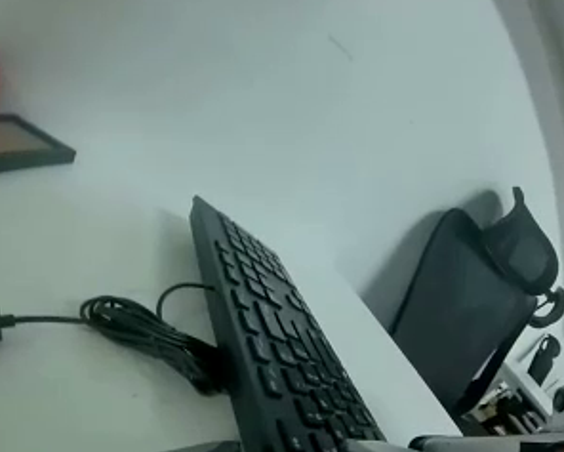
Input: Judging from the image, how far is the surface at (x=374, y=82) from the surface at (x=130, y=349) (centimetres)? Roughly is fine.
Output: 46 centimetres
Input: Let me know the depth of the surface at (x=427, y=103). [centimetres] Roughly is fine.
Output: 47 centimetres
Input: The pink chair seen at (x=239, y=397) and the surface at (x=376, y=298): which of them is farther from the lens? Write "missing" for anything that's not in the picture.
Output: missing
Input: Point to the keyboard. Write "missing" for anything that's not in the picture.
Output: (x=277, y=374)
